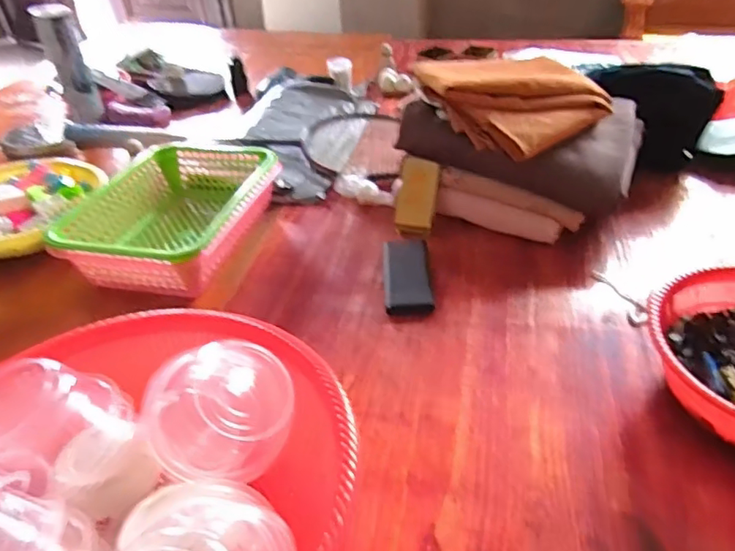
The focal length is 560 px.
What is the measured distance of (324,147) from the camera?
1.063m

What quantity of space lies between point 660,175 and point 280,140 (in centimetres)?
70.0

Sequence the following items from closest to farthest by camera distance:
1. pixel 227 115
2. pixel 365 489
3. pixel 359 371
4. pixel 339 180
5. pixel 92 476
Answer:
pixel 92 476, pixel 365 489, pixel 359 371, pixel 339 180, pixel 227 115

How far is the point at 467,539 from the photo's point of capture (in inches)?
18.76

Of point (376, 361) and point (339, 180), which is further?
point (339, 180)

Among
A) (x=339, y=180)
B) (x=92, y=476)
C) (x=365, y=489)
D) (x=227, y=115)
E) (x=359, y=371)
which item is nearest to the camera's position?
(x=92, y=476)

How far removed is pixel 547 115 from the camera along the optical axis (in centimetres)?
76.0

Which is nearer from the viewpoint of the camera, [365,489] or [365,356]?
[365,489]

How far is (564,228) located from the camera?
2.613ft

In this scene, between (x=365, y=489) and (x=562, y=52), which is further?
(x=562, y=52)

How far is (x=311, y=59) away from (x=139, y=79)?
0.494m

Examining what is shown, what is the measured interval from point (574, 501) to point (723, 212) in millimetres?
610

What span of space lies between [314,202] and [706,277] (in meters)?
0.597

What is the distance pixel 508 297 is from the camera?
0.718 m

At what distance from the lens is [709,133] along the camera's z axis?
0.960 m

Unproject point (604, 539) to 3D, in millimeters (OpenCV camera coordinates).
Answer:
(202, 225, 462)

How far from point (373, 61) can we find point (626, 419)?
4.138 feet

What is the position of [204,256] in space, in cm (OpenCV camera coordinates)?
(-20.5, -2.5, 72.3)

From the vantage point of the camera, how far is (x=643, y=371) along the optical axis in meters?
0.597

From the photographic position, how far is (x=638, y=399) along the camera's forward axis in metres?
0.573

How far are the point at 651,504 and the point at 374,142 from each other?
0.746 metres

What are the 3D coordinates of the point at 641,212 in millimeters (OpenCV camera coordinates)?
(460, -106, 906)

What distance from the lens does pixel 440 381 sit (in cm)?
61.5
